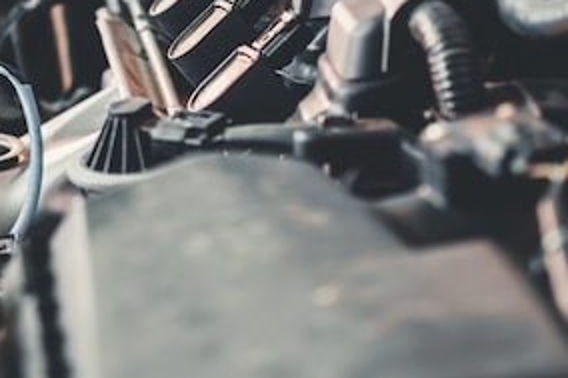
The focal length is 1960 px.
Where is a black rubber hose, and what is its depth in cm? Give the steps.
Position in the image: (449, 57)
Endpoints: (429, 1), (467, 113)
Size in the image = sqrt((467 - 429)**2 + (113 - 1)**2) = 118 px
Actual size ~ 8.0 cm
Depth = focal length * actual size / size in the image = 1960 * 8.0 / 118 = 132.9 cm
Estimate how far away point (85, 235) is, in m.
1.177
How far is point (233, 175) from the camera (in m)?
1.205
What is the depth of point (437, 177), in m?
1.204
